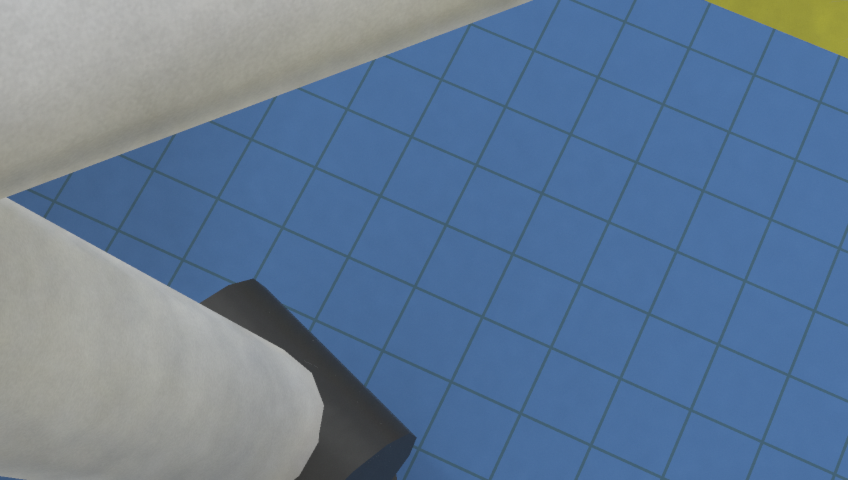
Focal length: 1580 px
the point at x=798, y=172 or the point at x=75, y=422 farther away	The point at x=798, y=172
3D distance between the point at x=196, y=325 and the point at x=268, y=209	351 mm
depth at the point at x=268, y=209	756 mm
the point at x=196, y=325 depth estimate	407 mm
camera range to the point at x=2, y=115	209 mm
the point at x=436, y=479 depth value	708 mm
